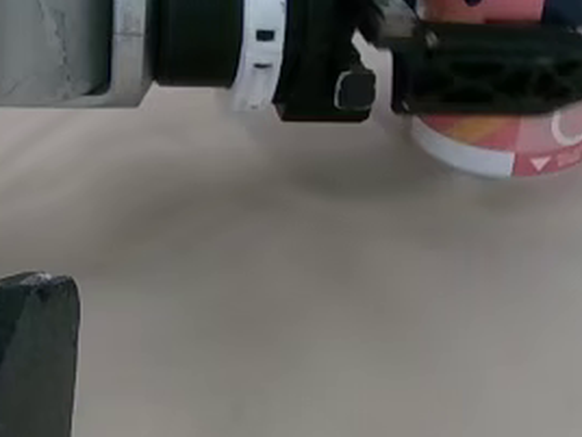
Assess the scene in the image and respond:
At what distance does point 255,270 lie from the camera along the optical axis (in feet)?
0.839

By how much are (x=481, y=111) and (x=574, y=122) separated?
0.135 feet

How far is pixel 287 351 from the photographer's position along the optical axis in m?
0.227

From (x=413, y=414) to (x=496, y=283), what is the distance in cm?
5.7

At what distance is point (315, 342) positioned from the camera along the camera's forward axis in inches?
9.04

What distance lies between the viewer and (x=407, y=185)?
11.33 inches

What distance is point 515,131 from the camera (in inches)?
11.08

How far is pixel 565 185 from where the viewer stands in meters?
0.284

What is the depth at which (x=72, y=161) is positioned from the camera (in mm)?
304

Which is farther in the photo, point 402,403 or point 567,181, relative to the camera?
point 567,181

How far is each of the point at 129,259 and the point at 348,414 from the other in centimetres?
9.1

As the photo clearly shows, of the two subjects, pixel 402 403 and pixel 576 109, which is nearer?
pixel 402 403

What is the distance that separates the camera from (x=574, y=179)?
0.940 feet

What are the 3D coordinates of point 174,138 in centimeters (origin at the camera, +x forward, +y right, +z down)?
(31.4, -4.3, -3.0)

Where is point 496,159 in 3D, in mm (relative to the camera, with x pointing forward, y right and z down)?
(288, 68, -20)

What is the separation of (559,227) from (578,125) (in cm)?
4.1

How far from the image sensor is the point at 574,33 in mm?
263

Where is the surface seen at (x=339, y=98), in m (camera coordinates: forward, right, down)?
(0.265, 0.015, -0.037)

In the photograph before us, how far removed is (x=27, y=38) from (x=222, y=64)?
0.183ft

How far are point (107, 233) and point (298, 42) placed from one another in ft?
0.279
